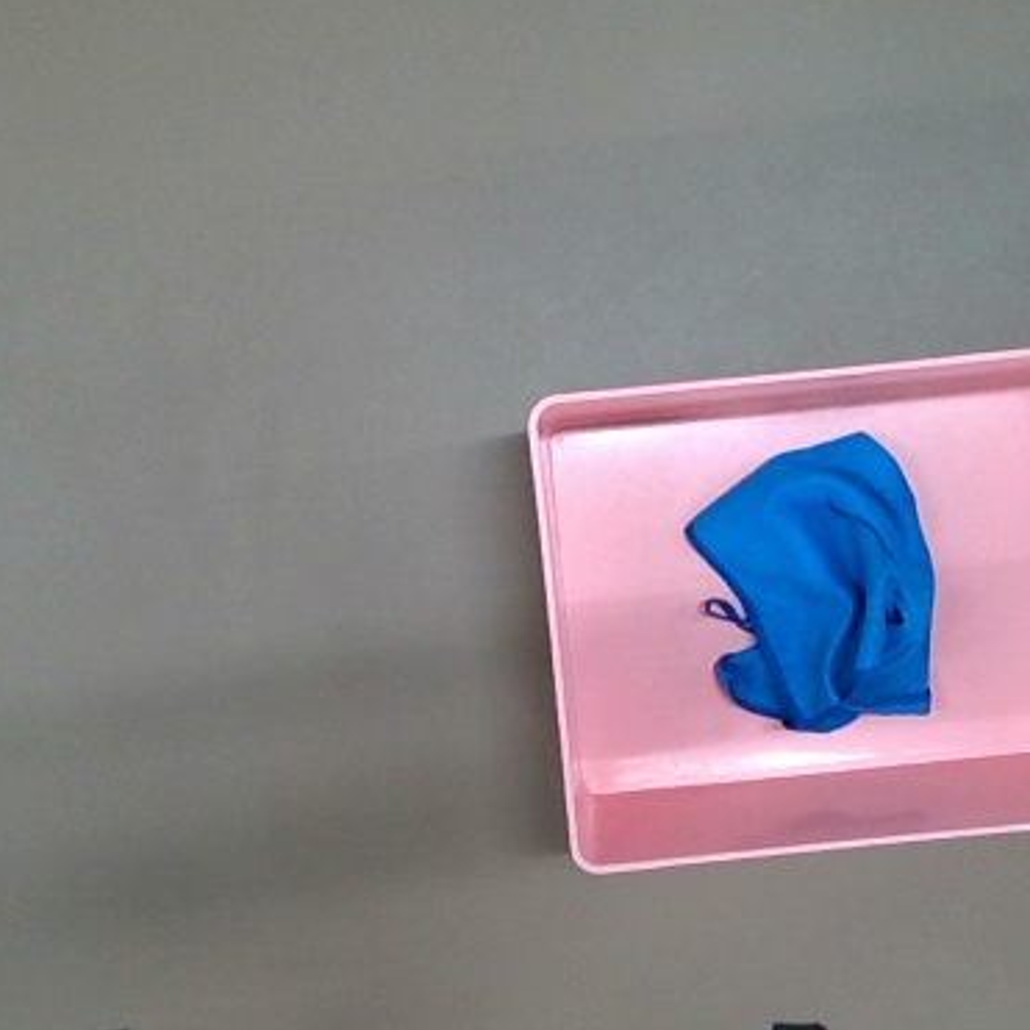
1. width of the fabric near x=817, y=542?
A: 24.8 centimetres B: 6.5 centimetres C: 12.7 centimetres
C: 12.7 centimetres
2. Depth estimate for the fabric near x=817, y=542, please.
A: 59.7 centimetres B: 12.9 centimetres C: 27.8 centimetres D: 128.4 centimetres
A: 59.7 centimetres
